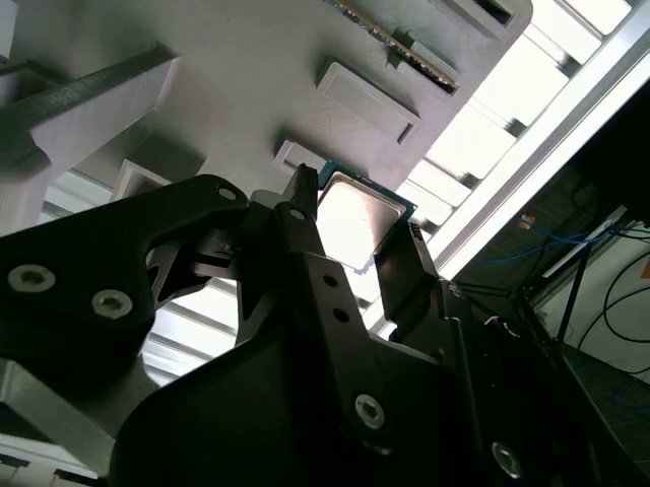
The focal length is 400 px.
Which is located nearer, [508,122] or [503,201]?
[508,122]

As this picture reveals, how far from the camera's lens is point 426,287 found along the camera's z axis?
5.04 inches

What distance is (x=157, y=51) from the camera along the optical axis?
0.20 m

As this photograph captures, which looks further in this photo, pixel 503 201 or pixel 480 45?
pixel 503 201

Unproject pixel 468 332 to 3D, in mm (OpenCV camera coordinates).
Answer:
(35, 22, 98)

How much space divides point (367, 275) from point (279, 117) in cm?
13.0

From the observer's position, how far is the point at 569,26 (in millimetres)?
206

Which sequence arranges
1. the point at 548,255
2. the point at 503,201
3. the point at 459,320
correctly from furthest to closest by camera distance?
the point at 548,255, the point at 503,201, the point at 459,320

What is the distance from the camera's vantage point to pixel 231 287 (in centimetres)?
30.2

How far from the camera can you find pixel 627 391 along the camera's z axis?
66.43 inches

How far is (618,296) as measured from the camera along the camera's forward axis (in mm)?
1229

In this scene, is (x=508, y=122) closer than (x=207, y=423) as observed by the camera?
No

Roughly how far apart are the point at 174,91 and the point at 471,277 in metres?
1.33

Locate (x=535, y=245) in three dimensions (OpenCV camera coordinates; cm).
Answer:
(69.3, 1.2, 130.8)

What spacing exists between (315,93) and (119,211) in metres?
0.16

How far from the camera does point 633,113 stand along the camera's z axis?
1.03 meters

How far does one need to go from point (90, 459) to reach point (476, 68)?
22.7 cm

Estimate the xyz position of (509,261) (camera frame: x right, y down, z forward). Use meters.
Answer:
(0.623, 0.067, 1.347)

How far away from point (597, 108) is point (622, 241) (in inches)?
44.09

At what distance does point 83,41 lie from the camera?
0.668 feet

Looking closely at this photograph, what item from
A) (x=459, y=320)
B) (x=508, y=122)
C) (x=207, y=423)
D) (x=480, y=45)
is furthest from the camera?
(x=508, y=122)

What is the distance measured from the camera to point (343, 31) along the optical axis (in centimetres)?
20.1
